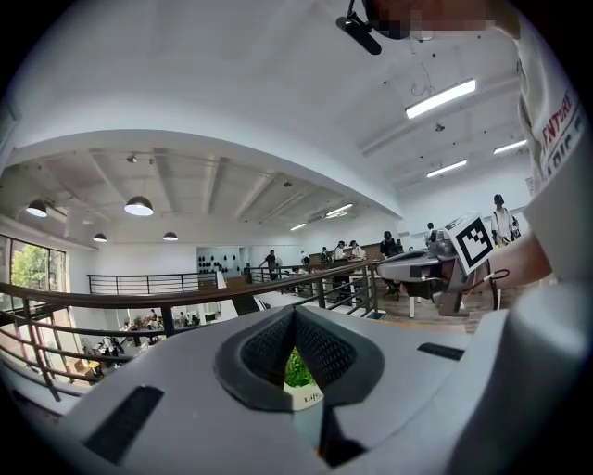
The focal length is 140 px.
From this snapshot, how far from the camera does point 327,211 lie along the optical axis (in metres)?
5.75

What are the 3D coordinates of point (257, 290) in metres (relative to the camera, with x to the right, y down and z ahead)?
(-0.263, 0.369, 0.932)

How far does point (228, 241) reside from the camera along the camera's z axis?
19.314ft

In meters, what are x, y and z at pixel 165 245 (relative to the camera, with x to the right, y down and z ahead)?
(-5.253, 0.289, 4.504)

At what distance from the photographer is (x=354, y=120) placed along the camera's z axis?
216.8 cm

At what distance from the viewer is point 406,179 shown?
12.613 ft

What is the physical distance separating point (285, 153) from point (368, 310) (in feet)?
8.18

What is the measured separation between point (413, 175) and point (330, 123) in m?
3.50

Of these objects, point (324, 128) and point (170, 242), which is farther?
point (170, 242)

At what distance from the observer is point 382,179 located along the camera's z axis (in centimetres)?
347.7

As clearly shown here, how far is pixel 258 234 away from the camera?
604.6cm

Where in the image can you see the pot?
[303,383]

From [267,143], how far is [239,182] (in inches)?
126.01

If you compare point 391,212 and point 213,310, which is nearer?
point 391,212

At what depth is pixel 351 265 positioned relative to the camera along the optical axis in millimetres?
1758

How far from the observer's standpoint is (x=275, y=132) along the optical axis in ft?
4.39

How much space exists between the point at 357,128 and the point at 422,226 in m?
3.92

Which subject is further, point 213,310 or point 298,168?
point 213,310
